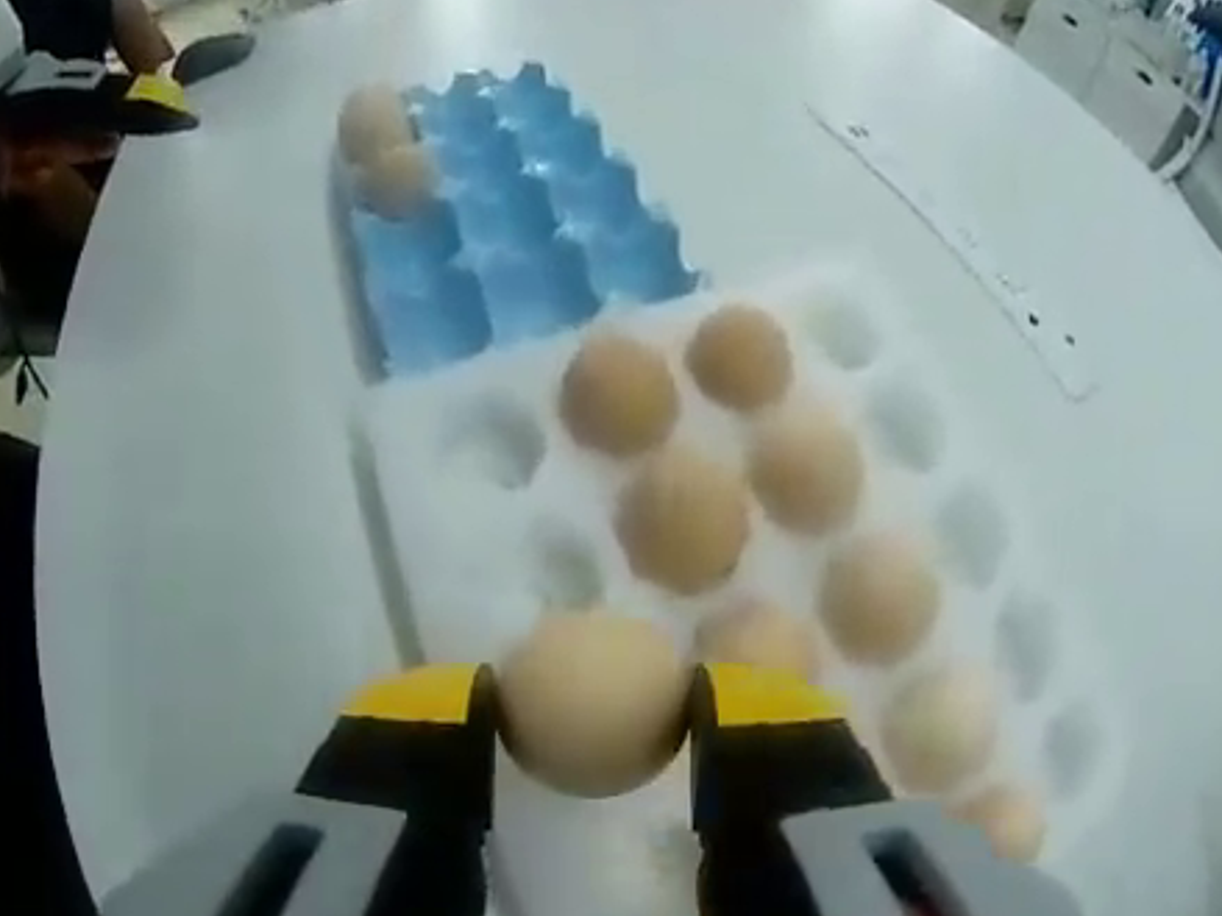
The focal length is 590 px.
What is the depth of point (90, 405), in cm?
23.8
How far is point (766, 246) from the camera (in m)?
0.32
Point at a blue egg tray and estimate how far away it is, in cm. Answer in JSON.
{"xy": [538, 235], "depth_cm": 27.2}
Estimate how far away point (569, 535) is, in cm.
18.9
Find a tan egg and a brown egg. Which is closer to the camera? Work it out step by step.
Tan egg: pixel (680, 510), depth ≈ 18.0 cm
Brown egg: pixel (594, 691), depth ≈ 9.3 cm
Depths: 9.3 < 18.0
Closer: brown egg
